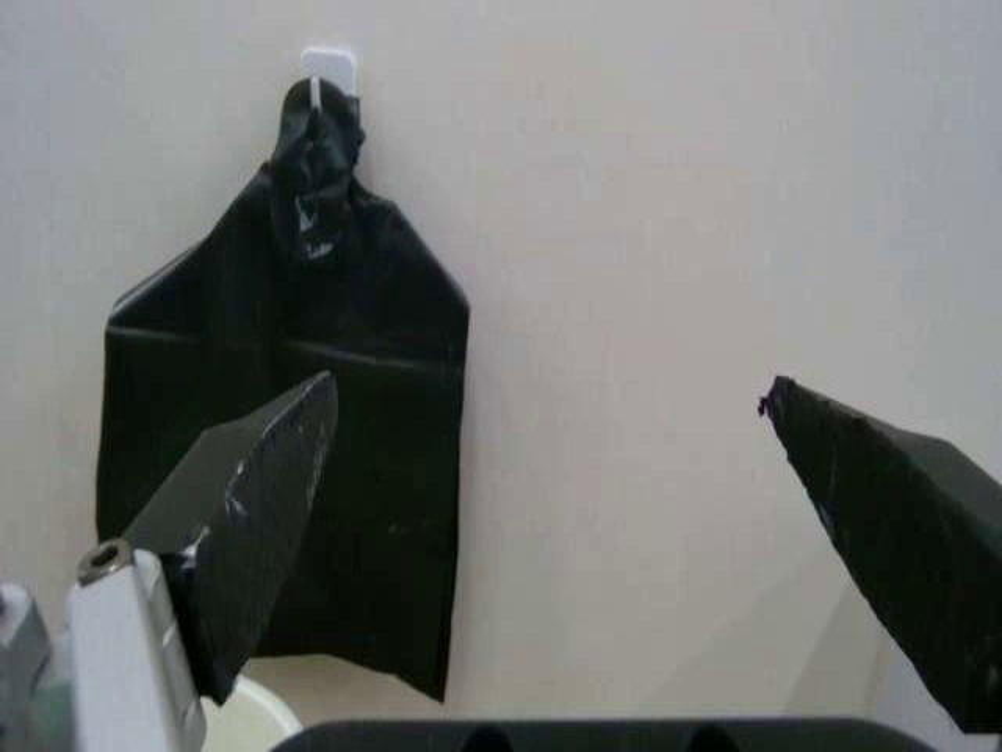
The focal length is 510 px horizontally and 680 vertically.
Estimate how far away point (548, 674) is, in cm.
54.9
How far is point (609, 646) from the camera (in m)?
0.546
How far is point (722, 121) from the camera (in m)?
0.479
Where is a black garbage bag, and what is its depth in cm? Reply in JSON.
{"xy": [310, 281], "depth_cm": 44.7}
